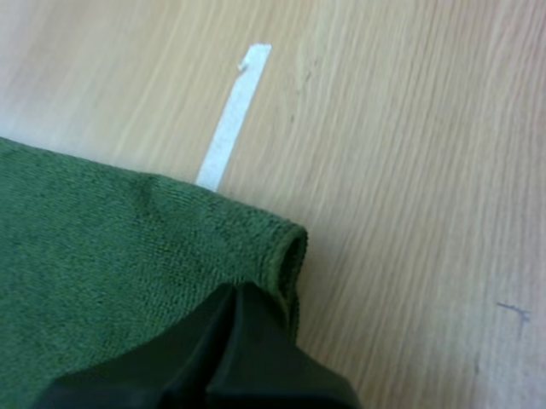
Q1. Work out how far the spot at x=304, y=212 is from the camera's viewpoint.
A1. 13.9 cm

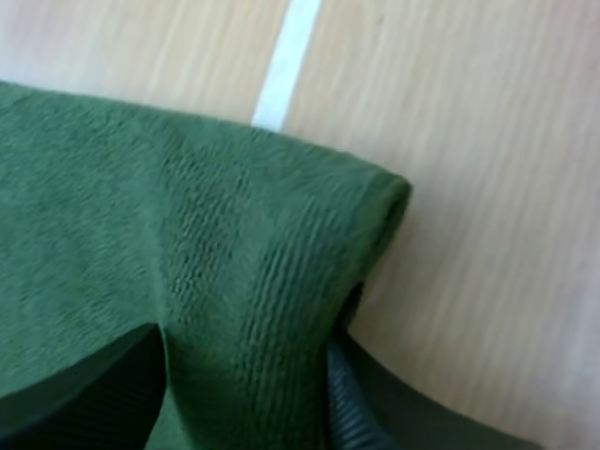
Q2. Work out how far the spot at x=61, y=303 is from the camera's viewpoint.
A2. 14.7 cm

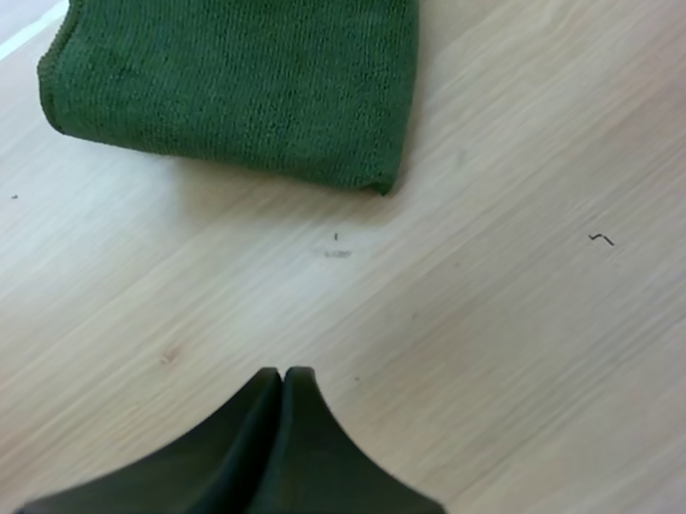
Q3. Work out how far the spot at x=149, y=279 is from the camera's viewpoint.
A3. 22.7 cm

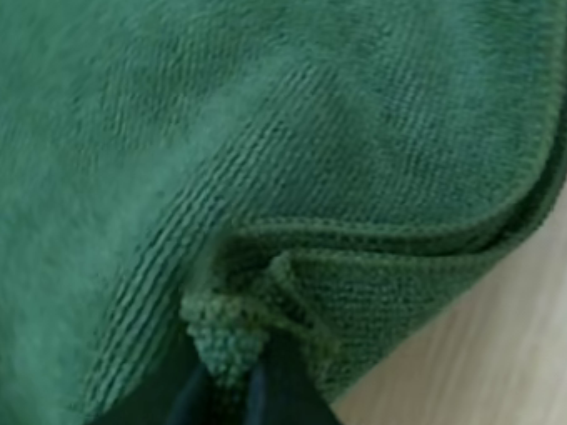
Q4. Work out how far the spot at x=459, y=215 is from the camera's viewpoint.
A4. 13.8 cm

